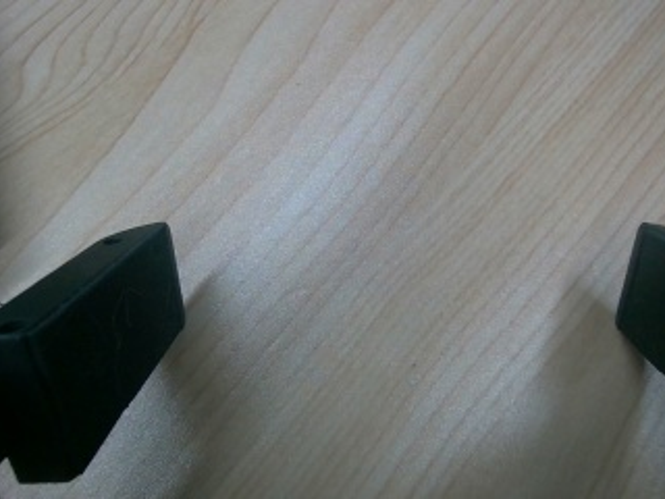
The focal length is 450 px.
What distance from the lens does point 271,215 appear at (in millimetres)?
106

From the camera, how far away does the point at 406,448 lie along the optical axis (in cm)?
8.5

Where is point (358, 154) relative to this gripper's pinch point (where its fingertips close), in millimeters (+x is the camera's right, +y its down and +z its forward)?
(-13, -25, 1)

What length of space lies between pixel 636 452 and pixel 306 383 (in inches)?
2.58

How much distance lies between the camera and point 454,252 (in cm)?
10.0

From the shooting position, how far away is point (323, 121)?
11.6 centimetres

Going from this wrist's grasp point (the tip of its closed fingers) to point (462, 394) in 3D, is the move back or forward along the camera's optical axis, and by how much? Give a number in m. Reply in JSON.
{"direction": "back", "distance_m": 0.022}

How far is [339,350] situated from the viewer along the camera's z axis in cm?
9.3

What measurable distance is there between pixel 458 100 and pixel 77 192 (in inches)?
3.82

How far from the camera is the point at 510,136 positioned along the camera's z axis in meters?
0.112

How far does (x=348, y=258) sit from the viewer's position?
10.1 cm

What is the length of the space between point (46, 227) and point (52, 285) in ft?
0.173

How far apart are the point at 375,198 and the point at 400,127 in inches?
0.85

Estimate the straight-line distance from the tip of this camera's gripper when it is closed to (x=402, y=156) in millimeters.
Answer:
25

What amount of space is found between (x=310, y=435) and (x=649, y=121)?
11.4 cm

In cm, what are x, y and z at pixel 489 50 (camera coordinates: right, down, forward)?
(4.4, -5.6, 12.3)

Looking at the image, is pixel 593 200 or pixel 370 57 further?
pixel 370 57

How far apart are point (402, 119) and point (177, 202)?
59 mm

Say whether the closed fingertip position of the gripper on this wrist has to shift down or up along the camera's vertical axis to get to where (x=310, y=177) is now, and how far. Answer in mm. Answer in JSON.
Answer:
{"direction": "up", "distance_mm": 19}

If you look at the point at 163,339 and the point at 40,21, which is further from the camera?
the point at 40,21

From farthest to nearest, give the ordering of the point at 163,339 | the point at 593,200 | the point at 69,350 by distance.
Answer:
1. the point at 593,200
2. the point at 163,339
3. the point at 69,350

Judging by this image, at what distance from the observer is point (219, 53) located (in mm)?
127

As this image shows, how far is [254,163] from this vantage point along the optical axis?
4.41 inches

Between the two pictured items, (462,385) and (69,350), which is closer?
(69,350)

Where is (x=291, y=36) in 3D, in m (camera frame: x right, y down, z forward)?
(-0.011, -0.060, 0.128)

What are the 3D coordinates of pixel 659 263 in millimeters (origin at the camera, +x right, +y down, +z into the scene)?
(55, 2, 71)

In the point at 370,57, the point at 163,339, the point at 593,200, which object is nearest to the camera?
the point at 163,339
